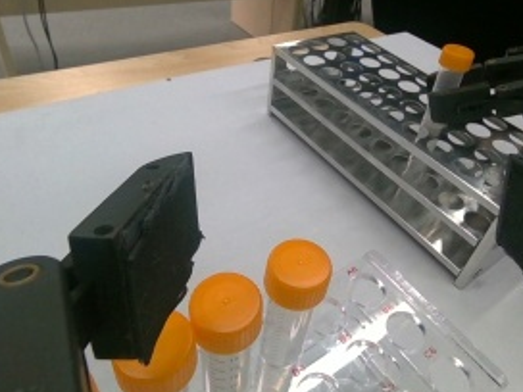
Between the orange-capped tube @ (225,300) and the orange cap @ (298,264), the distance is 1.0 inches.
The orange cap @ (298,264) lies at roughly 5.1 inches from the camera.
The real-world width of the orange cap @ (298,264) is close to 0.7 inches.
